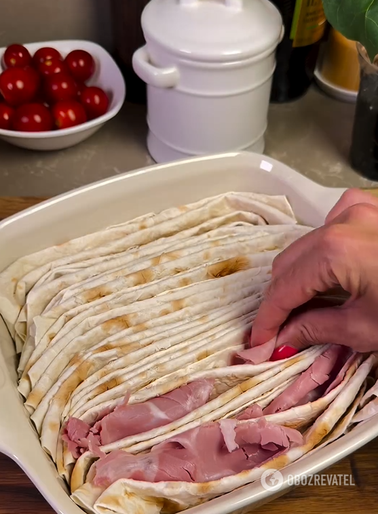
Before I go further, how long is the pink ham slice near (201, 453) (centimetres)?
14.7
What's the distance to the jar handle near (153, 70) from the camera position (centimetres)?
76.1
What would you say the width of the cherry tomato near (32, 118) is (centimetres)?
2.8
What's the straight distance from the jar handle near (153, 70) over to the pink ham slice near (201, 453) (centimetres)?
35.0
